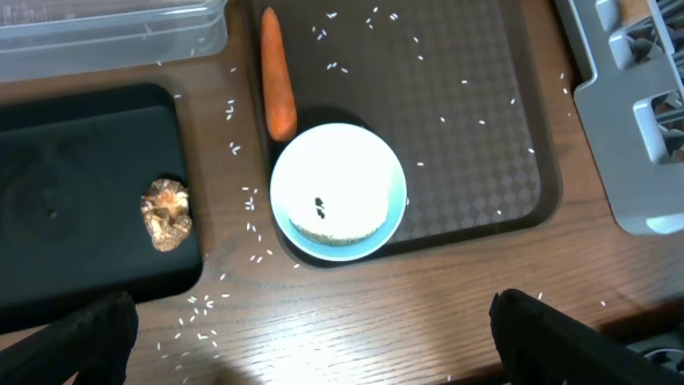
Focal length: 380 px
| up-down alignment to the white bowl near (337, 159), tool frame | 2.8 inches down |
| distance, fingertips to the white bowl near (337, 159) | 10.5 inches |
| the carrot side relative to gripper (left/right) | Left |
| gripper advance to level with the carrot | 11.4 inches |
